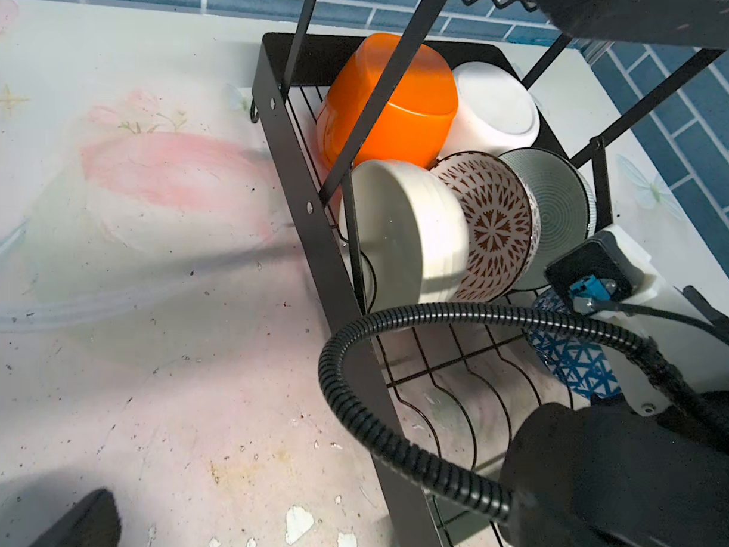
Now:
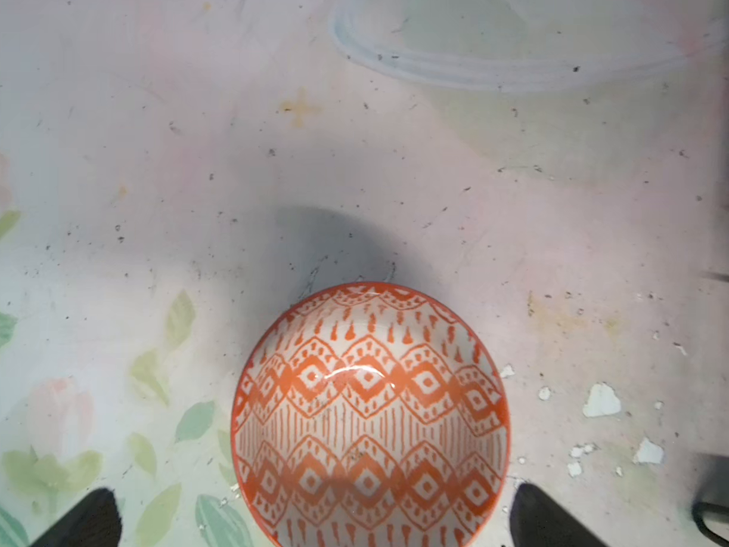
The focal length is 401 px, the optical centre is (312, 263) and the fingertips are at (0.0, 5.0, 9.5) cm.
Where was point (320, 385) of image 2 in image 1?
out of view
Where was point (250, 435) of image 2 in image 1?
out of view
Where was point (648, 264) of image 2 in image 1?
[292, 393]
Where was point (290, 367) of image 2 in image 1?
out of view
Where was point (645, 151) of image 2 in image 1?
[260, 312]
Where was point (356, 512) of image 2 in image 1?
out of view
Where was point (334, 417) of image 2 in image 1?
out of view
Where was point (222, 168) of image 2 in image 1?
out of view
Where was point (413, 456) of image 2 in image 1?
out of view
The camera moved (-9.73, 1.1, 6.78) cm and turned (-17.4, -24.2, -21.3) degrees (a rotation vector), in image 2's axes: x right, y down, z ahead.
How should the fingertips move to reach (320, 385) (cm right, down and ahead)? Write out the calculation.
Same point in image 1: out of view, so can't triangulate
Depth ~ 19.4 cm
Right of the camera ~ 0.4 cm
Down from the camera ~ 5.5 cm
Offset = (right, down, depth) - fingertips = (0.4, 5.5, 19.4) - (0.0, 5.0, 9.5) = (0.4, 0.5, 9.9) cm
If I closed now, would that point be between the fingertips? no
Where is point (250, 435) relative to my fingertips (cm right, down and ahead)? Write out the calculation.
Same point in image 1: out of view, so can't triangulate
Depth ~ 17.4 cm
Right of the camera ~ -2.7 cm
Down from the camera ~ 7.0 cm
Offset = (right, down, depth) - fingertips = (-2.7, 7.0, 17.4) - (0.0, 5.0, 9.5) = (-2.7, 2.0, 7.9) cm
If I closed now, would that point be between the fingertips? no
